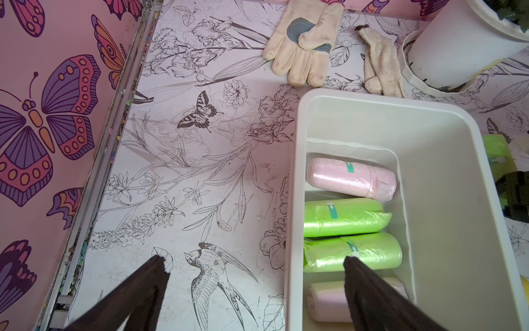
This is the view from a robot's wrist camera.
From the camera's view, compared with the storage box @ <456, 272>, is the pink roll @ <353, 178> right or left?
left

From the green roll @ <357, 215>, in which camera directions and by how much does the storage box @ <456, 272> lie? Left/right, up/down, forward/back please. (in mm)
right by 75, down by 42, back by 70

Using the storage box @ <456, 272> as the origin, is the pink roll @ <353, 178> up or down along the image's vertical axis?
up

